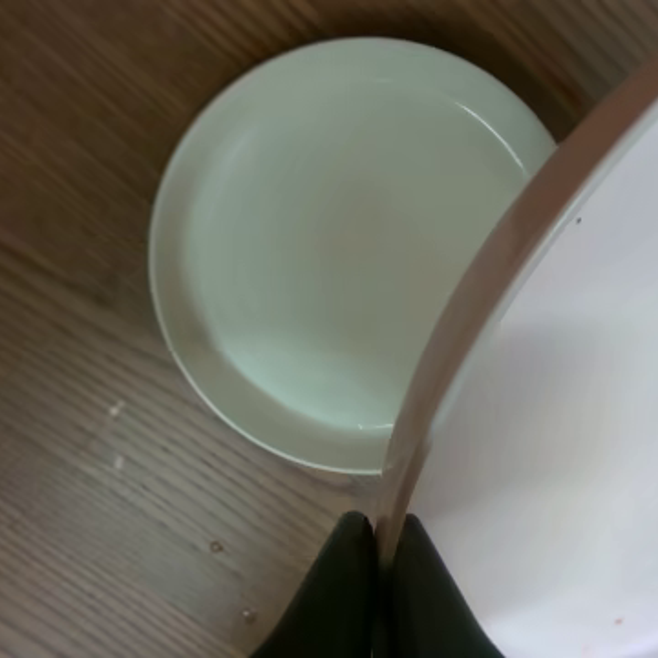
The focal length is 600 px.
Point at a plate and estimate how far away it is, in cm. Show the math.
Position in the image: (353, 163)
Endpoints: (221, 414), (420, 45)
Size in the image = sqrt((420 - 221)**2 + (414 - 45)**2) = 419 px
Actual size ~ 18.4 cm
Depth = focal length * actual size / size in the image = 600 * 18.4 / 419 = 26.3 cm
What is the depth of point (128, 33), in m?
0.248
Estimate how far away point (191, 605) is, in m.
0.319
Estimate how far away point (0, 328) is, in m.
0.275
